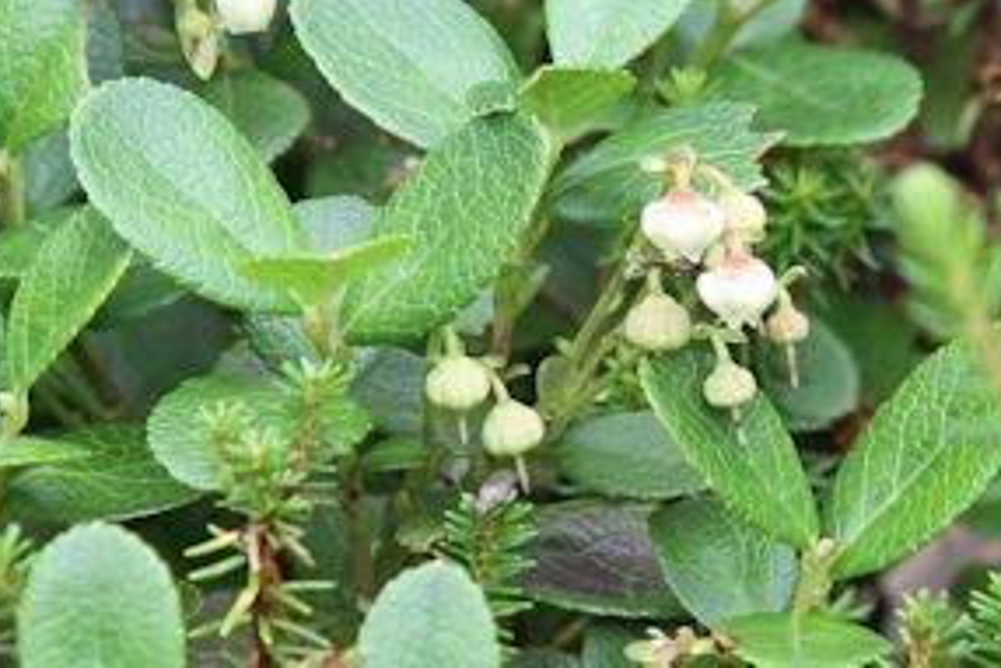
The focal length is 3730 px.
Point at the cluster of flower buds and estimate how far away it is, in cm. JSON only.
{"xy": [715, 274], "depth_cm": 22.3}
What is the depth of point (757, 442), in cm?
22.9
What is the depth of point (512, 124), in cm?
22.3
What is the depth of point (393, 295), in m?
0.223
